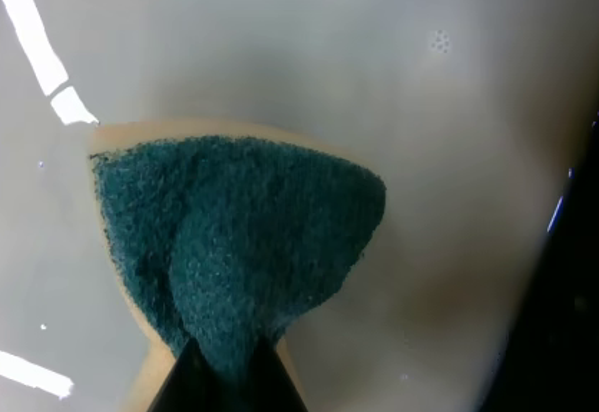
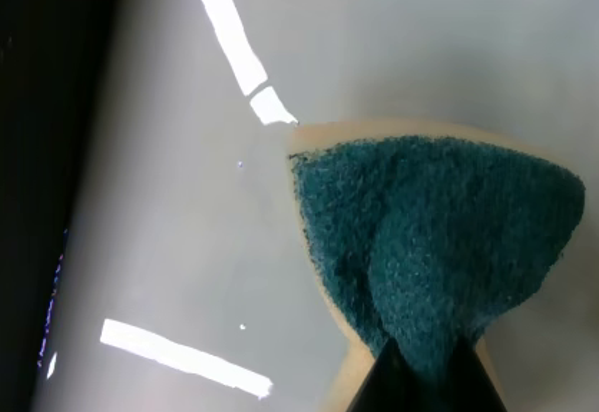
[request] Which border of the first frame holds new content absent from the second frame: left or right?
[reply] Right.
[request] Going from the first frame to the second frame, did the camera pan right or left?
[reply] Left.
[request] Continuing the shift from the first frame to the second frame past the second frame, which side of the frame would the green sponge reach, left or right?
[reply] Right.
